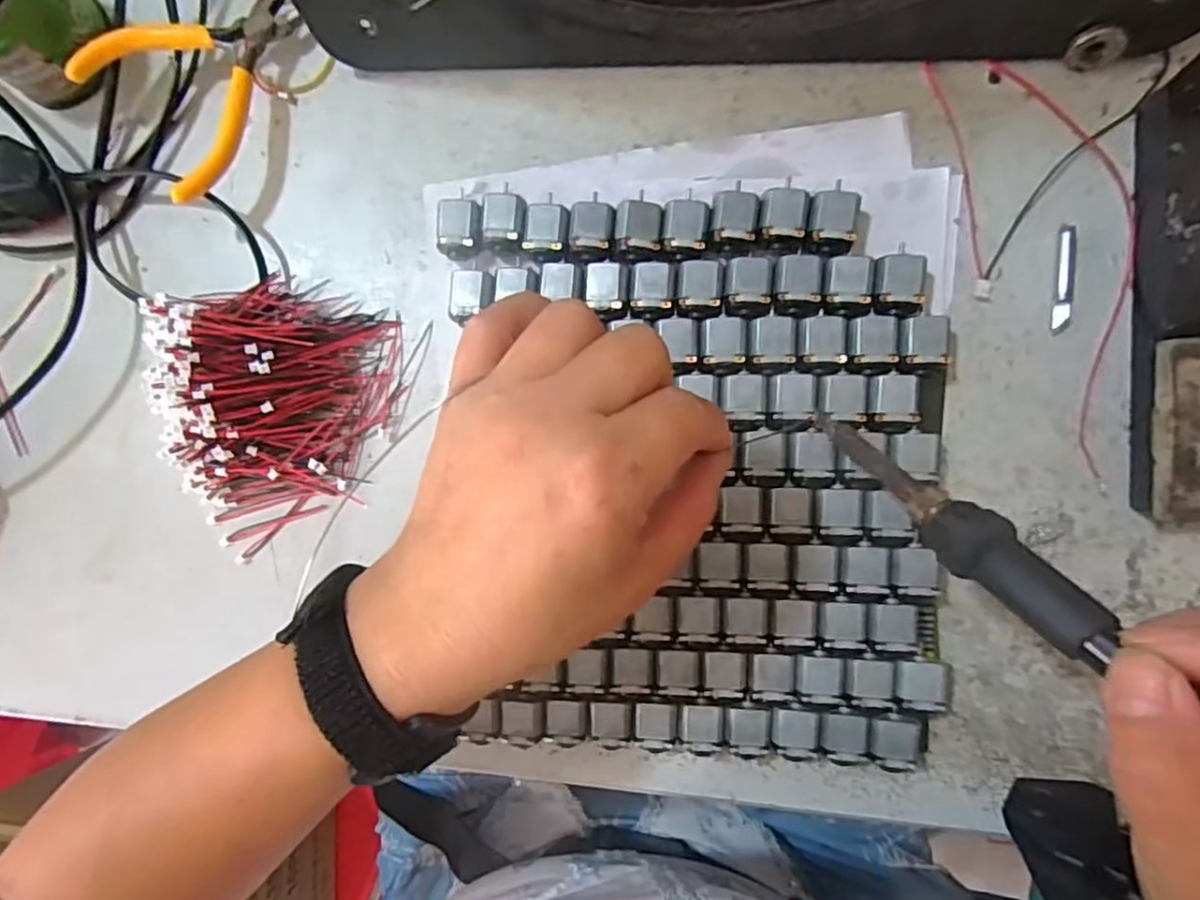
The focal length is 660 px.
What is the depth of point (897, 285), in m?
0.259
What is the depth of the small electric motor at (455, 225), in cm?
29.4
